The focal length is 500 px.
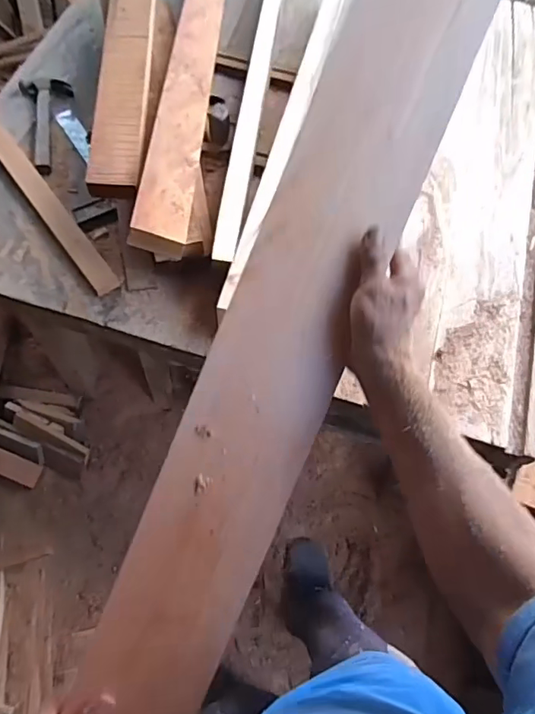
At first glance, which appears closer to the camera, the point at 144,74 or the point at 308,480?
the point at 144,74

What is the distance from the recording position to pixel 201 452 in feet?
1.512

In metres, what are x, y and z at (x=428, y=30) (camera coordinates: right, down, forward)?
(0.149, -0.298, 0.492)

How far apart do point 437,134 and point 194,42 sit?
84.1 centimetres

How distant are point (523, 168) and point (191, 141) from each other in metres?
0.762

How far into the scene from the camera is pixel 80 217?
976mm

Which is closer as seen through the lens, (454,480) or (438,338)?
(454,480)

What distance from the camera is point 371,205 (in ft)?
1.583

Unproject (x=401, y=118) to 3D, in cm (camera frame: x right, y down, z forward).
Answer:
(12.5, -21.9, 48.8)

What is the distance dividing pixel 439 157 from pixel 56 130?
833mm

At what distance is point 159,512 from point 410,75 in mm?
472

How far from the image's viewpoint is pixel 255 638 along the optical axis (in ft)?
4.046

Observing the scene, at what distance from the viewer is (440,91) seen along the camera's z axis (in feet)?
1.605

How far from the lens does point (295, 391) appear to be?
470 mm

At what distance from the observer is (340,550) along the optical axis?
4.372 ft

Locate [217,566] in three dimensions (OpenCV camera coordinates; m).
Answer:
(-0.048, 0.205, 0.461)

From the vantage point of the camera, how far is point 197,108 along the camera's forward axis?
996 millimetres

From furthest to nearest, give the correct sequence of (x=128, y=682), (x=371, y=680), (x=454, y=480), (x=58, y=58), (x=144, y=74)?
(x=58, y=58)
(x=144, y=74)
(x=371, y=680)
(x=128, y=682)
(x=454, y=480)

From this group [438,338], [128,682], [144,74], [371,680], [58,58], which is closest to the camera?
[128,682]

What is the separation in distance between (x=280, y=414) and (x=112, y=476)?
0.991 metres

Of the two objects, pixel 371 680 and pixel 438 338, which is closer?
pixel 371 680

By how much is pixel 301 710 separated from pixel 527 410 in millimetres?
655

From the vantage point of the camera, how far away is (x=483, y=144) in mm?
1206
